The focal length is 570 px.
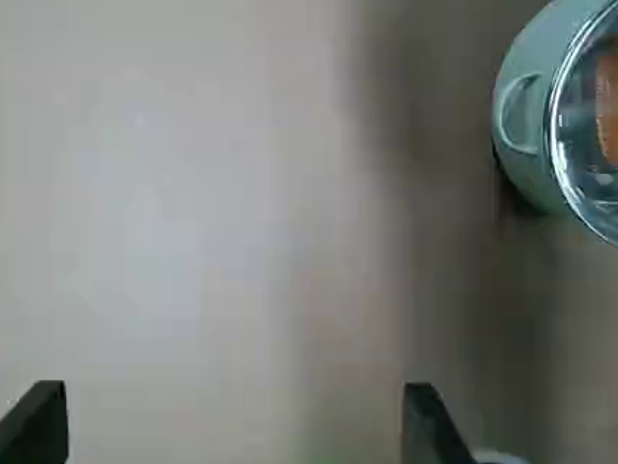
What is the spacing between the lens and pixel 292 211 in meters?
0.632

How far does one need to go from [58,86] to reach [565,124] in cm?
52.4

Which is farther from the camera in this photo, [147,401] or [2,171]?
[147,401]

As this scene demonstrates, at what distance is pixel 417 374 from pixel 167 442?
31.7 cm

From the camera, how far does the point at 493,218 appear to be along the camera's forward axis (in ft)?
2.130

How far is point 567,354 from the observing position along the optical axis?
0.703m

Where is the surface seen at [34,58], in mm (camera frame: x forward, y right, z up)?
(567, -286, 181)

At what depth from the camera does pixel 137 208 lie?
2.031 feet

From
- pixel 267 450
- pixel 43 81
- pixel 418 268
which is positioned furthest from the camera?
pixel 267 450

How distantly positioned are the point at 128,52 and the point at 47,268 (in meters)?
0.261

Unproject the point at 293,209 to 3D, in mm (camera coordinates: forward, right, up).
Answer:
(631, -18, 25)

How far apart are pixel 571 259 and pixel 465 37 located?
28.0 centimetres

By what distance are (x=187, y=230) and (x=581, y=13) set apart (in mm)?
431

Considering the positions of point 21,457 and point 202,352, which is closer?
point 21,457

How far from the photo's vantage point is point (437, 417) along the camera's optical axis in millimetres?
122

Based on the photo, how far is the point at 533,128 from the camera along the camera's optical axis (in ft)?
1.647

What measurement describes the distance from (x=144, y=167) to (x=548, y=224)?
0.451 m

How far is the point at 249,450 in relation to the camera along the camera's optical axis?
2.343 ft

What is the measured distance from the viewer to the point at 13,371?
666 millimetres

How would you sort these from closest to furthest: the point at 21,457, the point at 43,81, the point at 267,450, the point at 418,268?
the point at 21,457, the point at 43,81, the point at 418,268, the point at 267,450

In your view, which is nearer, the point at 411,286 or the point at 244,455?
the point at 411,286

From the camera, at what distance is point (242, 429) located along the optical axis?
70.6cm

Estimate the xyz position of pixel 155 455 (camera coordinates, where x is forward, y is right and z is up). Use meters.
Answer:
(0.709, -0.192, -0.278)
